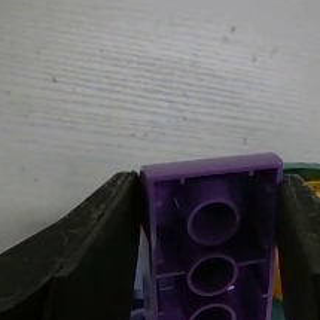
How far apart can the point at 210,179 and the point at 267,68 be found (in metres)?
0.183

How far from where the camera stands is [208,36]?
29.6 cm

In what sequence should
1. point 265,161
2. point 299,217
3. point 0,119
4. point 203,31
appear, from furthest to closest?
point 203,31
point 0,119
point 265,161
point 299,217

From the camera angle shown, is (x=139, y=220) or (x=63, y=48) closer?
(x=139, y=220)

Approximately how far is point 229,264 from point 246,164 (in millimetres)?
27

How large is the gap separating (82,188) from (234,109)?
3.39 inches

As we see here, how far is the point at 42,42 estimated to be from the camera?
27.6 centimetres

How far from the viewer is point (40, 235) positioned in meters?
0.105

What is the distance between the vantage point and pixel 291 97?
307mm

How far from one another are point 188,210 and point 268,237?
0.077 feet

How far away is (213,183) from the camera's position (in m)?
0.133

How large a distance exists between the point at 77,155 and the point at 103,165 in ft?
0.042

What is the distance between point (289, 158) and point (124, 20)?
11.2cm

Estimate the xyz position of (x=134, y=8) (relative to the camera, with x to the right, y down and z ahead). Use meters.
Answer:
(-0.012, -0.075, 0.287)

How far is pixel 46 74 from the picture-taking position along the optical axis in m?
0.276

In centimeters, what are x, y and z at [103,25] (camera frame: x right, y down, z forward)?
(-2.7, -6.5, 28.3)

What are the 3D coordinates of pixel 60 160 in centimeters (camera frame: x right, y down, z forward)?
(-4.5, 0.0, 27.8)

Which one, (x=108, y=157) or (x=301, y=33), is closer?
(x=108, y=157)

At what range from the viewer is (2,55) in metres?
0.272

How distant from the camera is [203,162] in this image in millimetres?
135

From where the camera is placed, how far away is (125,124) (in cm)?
28.5

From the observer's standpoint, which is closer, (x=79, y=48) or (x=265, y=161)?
(x=265, y=161)

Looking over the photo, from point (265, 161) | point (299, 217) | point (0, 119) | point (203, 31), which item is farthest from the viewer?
point (203, 31)
